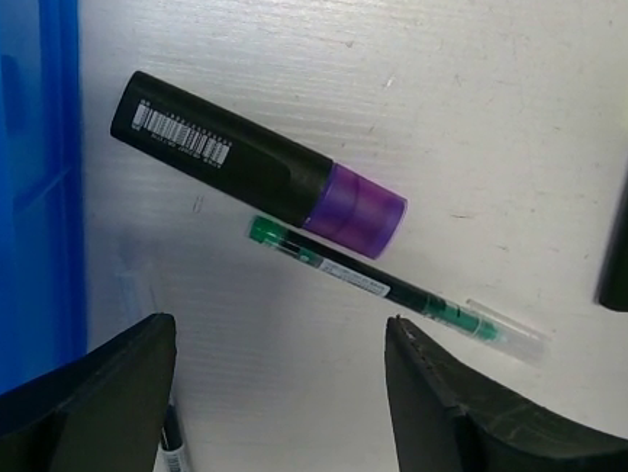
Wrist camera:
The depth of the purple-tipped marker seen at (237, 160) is 19.4 cm.
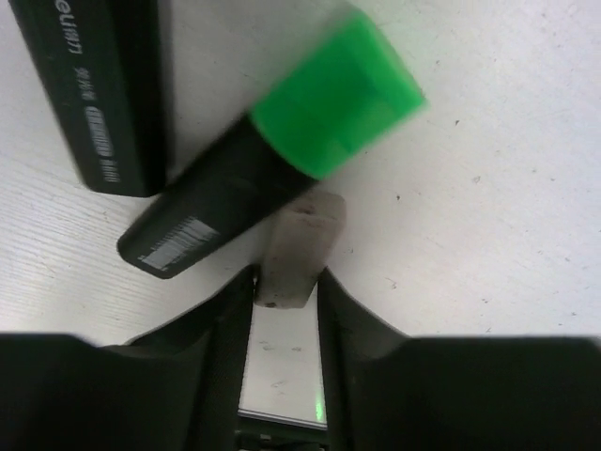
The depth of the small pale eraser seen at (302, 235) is 11.8 cm.
